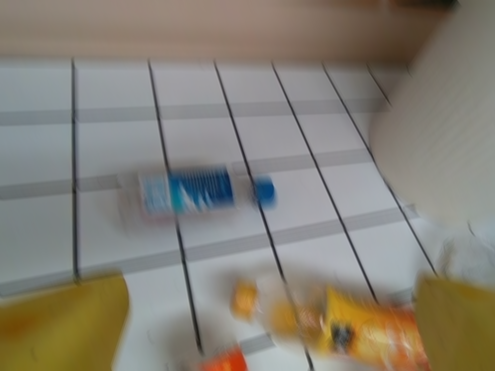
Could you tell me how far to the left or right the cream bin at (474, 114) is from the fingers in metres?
Maybe 0.211 m right.
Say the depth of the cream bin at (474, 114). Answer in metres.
Roughly 0.346 m.
